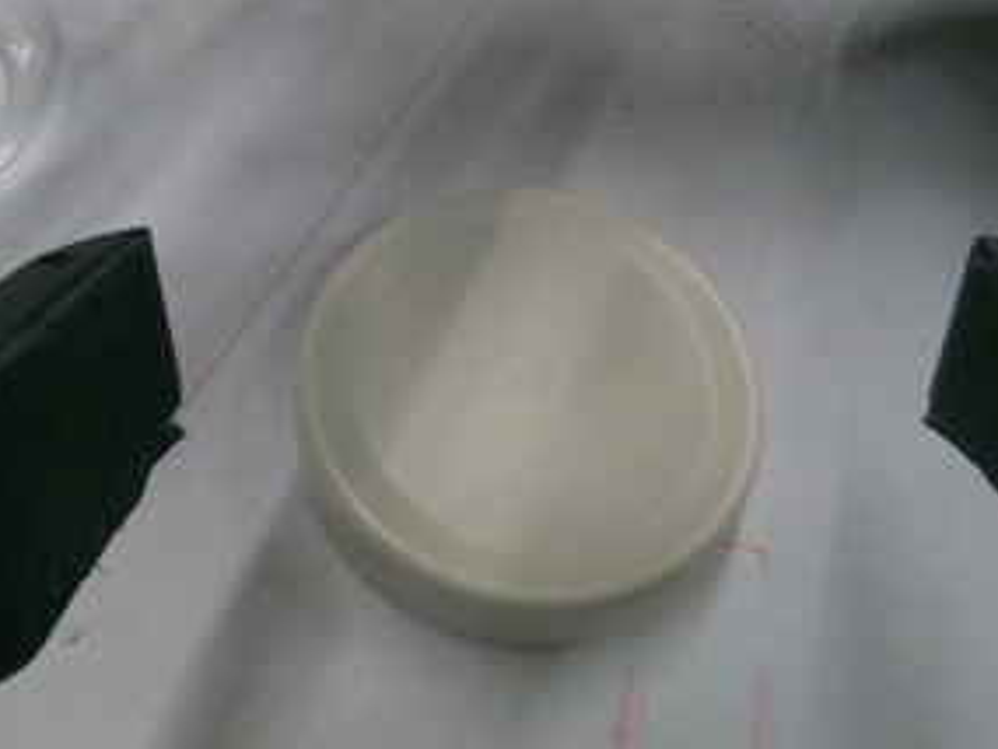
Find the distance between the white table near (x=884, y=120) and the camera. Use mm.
From the look of it, the white table is 209 millimetres from the camera.

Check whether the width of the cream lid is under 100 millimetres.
yes

